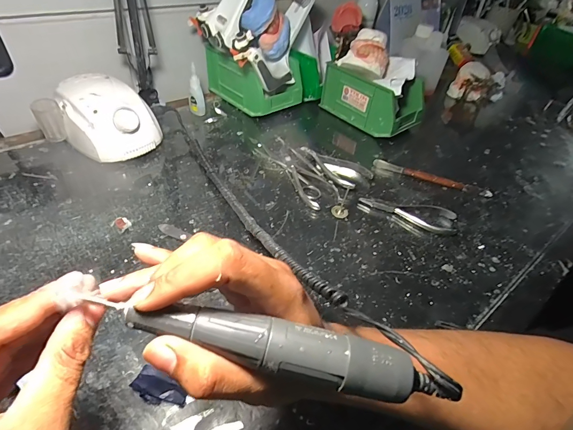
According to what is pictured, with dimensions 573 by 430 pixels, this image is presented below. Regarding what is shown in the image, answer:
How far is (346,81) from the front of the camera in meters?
0.599

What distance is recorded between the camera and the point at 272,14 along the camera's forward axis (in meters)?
0.525

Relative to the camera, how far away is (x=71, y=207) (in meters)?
0.404

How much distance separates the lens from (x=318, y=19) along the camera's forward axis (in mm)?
770

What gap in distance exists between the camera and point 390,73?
0.597 meters

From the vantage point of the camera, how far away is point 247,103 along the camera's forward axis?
0.605m

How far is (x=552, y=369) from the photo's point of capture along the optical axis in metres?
0.238

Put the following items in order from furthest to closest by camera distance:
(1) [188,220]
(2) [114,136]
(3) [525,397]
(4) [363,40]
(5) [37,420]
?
(4) [363,40]
(2) [114,136]
(1) [188,220]
(3) [525,397]
(5) [37,420]

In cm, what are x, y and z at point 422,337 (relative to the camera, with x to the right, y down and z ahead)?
(10.3, 9.2, 25.2)

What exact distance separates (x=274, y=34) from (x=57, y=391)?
0.555 metres

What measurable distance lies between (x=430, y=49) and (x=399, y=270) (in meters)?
0.540

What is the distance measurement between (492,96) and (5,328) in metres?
0.917

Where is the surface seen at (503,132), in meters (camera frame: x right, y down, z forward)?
(0.434, -0.165, 0.670)

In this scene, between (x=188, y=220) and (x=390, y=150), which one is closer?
(x=188, y=220)

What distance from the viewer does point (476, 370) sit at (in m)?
0.235

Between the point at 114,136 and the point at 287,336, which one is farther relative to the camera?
the point at 114,136

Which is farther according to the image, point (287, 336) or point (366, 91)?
point (366, 91)

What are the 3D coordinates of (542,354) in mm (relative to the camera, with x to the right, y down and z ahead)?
(188, 103, 246)

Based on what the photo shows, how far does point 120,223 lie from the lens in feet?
1.267

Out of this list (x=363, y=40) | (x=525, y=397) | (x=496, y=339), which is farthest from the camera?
(x=363, y=40)

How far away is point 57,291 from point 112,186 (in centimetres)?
30.2

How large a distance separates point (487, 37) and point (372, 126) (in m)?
0.754

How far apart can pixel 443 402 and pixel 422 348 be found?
3.6cm
